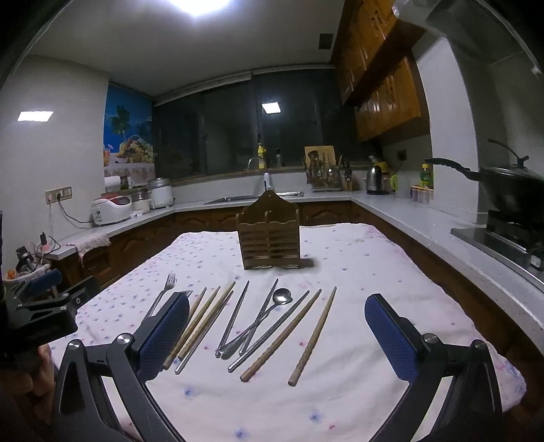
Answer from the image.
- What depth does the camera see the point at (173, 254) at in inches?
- 26.3in
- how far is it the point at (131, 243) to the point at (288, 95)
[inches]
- 82.1in
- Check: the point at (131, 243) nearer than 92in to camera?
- yes
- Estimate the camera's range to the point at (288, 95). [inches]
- 77.0in
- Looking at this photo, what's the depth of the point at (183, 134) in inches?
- 85.7in
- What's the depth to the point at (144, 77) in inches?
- 56.3in
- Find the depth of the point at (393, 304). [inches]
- 12.2in
